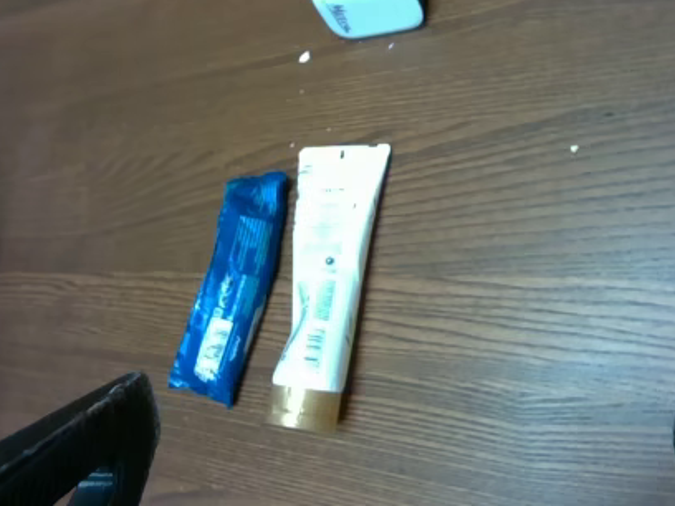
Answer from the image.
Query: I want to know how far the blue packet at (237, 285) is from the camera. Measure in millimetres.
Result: 409 millimetres, roughly.
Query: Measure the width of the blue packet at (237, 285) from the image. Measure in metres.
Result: About 0.049 metres.
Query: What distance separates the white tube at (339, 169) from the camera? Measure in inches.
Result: About 16.8 inches from the camera.
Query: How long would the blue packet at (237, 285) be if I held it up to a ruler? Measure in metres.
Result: It measures roughly 0.180 metres.
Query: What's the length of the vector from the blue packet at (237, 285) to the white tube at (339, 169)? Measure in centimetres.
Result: roughly 11.9 centimetres
